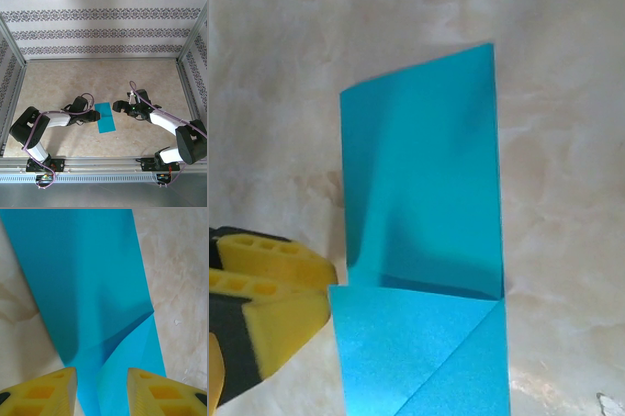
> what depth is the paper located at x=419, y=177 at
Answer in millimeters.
202 millimetres.
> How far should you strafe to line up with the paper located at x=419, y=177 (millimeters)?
Left: 5 millimetres.
